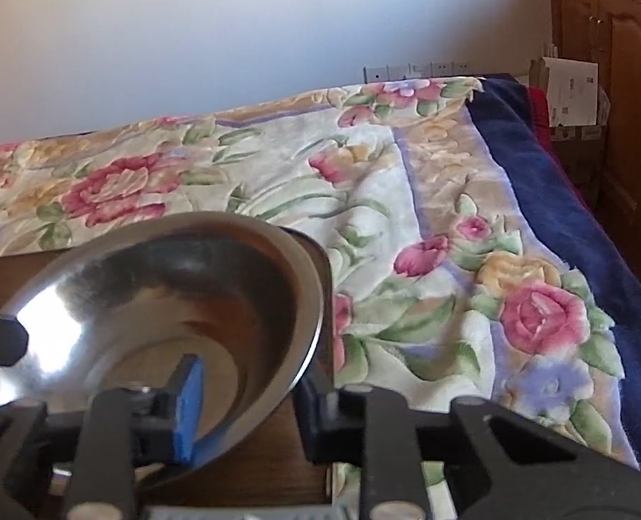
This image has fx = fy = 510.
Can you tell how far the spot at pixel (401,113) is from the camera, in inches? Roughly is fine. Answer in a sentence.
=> In camera coordinates, the spot at pixel (401,113) has a depth of 41 inches.
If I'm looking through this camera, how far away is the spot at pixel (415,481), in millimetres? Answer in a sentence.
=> The spot at pixel (415,481) sits 66 millimetres from the camera.
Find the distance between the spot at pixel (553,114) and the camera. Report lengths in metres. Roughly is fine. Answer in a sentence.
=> The range from the camera to the spot at pixel (553,114) is 1.54 metres.
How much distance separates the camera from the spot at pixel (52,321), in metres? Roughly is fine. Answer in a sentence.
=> The spot at pixel (52,321) sits 0.17 metres from the camera.
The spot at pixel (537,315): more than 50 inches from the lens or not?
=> No
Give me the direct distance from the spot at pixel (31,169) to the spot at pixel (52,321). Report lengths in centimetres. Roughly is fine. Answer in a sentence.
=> Taking depth into account, the spot at pixel (31,169) and the spot at pixel (52,321) are 116 centimetres apart.
